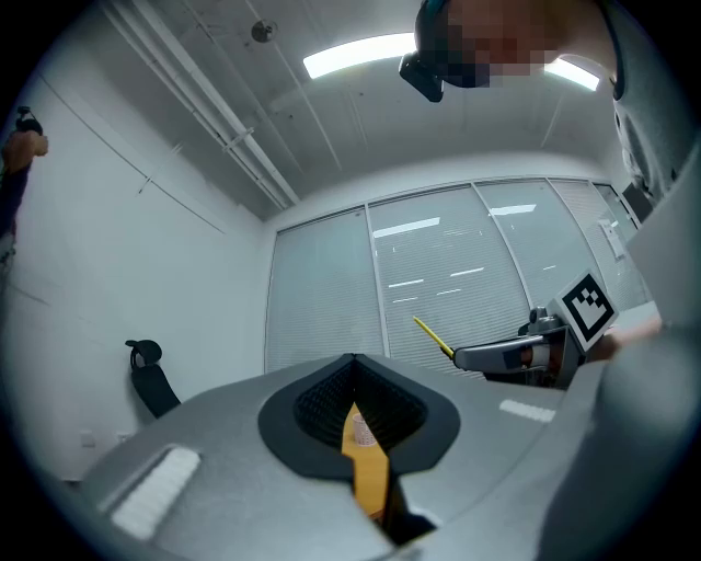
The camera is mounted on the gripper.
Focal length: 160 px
point [220, 373] distance to camera (centimeters): 105.6
estimated 3D distance, point [347, 347] to point [324, 320] (centimeters): 27.8
distance point [336, 290] to point [220, 373] (centimeters): 122.7
dist point [481, 207] to point [292, 201] (centimeters): 195.4
